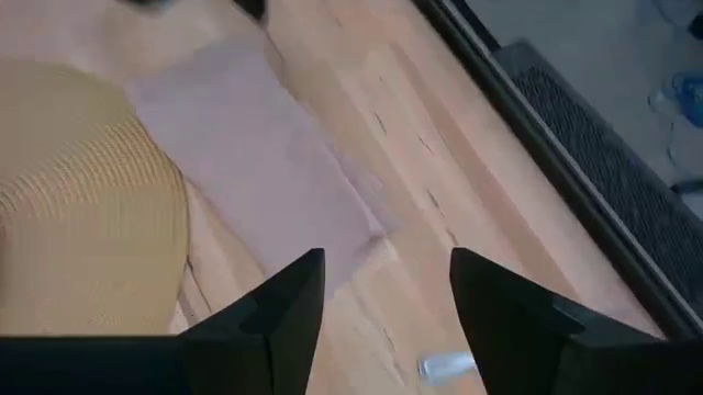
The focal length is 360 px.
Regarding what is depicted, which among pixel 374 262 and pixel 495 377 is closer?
pixel 495 377

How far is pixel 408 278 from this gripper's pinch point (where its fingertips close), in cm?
20.8

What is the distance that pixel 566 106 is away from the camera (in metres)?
0.692

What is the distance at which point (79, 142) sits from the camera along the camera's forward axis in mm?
306

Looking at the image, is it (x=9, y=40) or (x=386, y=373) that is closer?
(x=386, y=373)

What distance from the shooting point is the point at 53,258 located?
27.1 centimetres

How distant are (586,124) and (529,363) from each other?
2.514ft

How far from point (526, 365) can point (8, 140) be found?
406mm

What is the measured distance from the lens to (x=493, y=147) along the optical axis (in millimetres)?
371

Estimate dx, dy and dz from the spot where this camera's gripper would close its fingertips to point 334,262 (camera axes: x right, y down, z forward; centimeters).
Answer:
(-2.7, 3.5, 19.4)

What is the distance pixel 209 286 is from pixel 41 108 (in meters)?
0.224

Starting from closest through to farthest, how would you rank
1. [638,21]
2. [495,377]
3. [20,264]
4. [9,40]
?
[495,377] < [20,264] < [9,40] < [638,21]

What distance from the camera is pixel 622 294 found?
0.332 metres

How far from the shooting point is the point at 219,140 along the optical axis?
1.071 feet

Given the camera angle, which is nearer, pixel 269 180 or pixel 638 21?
pixel 269 180

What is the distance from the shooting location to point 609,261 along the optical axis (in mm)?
342

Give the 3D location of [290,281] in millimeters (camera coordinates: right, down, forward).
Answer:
(-14, 18, 80)

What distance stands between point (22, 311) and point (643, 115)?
6.503 feet

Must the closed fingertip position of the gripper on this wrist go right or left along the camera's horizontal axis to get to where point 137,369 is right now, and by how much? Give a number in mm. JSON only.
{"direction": "left", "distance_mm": 32}

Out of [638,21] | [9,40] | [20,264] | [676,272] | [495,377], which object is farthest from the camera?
[638,21]

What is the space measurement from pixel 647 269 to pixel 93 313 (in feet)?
1.545

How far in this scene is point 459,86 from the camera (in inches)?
15.50

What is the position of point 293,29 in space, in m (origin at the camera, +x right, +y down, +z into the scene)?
(-0.065, -0.187, 0.387)

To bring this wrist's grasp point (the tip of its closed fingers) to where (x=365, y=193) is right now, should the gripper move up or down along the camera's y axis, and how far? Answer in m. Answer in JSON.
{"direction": "up", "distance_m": 0.024}

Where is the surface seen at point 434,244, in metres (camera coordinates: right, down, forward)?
(0.073, 0.040, 0.322)

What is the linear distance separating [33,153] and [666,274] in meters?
0.861

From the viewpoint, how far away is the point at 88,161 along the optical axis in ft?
0.988
